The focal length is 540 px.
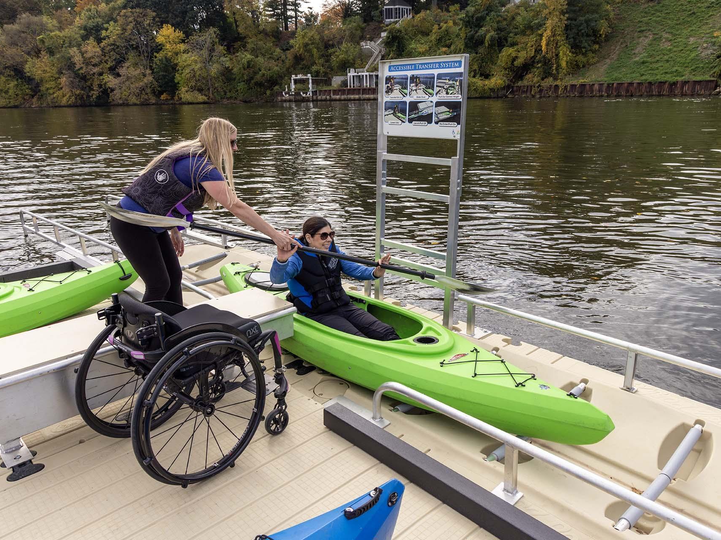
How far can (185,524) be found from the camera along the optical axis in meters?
2.92

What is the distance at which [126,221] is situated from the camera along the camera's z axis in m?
3.76

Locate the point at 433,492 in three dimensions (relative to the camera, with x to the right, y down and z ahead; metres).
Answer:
(0.42, 1.29, 3.14)

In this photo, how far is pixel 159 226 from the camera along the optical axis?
385 cm

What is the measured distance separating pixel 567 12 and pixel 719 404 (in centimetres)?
6317

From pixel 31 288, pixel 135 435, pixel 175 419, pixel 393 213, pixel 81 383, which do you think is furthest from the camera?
pixel 393 213

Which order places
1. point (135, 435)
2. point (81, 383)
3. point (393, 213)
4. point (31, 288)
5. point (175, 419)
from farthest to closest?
point (393, 213) > point (31, 288) > point (175, 419) > point (81, 383) > point (135, 435)

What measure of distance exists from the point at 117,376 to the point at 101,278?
10.5 feet

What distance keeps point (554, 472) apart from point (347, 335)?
6.45ft

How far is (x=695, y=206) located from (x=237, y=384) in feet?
49.1

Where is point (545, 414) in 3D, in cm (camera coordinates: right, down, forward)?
(133, 104, 393)

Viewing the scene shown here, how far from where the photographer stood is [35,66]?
70.3 m

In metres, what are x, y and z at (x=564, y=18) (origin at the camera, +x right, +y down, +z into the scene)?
(21.37, -26.33, 57.40)

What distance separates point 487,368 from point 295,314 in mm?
1873

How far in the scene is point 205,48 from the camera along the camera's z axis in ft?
225

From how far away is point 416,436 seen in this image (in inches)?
159

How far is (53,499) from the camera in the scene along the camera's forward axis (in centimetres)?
310

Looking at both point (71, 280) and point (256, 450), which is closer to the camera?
point (256, 450)

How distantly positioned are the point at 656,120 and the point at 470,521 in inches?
1340

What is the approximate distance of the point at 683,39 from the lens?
5595 cm

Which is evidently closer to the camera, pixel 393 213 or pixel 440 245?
pixel 440 245

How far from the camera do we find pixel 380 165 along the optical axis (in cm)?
591

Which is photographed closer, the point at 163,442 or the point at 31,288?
the point at 163,442
